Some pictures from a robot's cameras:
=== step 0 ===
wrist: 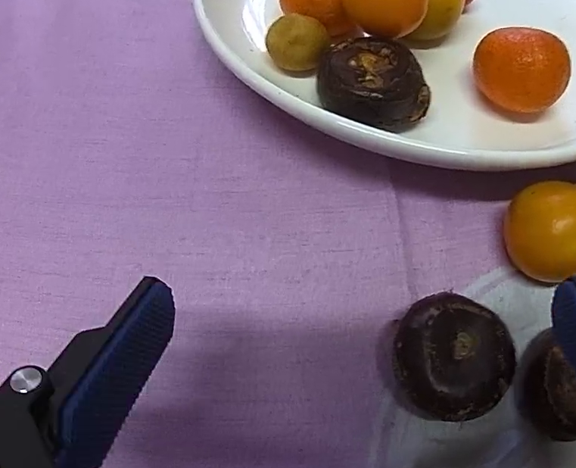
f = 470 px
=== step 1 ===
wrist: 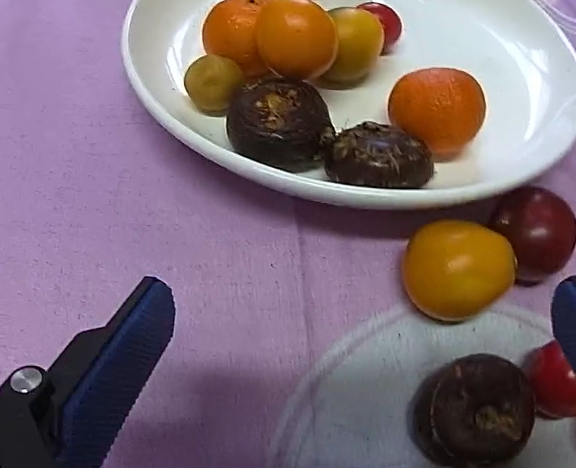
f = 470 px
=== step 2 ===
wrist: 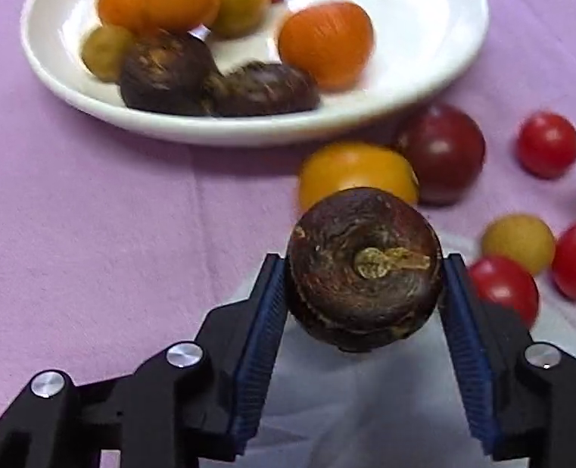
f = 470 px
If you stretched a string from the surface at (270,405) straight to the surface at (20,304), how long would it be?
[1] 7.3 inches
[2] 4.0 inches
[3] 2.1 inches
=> [2] 4.0 inches
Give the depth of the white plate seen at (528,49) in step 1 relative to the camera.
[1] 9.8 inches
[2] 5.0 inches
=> [1] 9.8 inches
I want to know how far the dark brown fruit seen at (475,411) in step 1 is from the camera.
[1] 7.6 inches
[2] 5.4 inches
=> [2] 5.4 inches
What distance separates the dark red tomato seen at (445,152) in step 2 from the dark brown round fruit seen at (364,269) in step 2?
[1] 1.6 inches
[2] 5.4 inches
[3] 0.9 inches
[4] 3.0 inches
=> [4] 3.0 inches
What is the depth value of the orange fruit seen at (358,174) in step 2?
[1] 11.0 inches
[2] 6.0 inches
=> [2] 6.0 inches
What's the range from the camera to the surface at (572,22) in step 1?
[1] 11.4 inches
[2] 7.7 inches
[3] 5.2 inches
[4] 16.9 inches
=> [1] 11.4 inches
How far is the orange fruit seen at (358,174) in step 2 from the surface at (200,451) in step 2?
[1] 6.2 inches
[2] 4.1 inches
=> [2] 4.1 inches
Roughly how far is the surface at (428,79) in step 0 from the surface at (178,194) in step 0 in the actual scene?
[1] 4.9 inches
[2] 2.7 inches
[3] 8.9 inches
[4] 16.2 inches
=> [1] 4.9 inches
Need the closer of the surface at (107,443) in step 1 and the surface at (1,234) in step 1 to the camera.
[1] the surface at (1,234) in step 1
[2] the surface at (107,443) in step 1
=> [2] the surface at (107,443) in step 1
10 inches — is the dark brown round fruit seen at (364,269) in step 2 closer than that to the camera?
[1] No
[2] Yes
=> [2] Yes
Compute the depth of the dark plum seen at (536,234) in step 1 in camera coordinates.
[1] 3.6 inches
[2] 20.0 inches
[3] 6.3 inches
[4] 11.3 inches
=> [3] 6.3 inches
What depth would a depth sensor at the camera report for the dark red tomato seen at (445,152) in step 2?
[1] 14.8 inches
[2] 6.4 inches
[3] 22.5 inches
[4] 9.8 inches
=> [2] 6.4 inches
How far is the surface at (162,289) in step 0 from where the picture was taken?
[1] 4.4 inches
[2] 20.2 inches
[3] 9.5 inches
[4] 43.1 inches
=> [1] 4.4 inches
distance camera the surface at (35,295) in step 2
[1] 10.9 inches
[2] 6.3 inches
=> [2] 6.3 inches
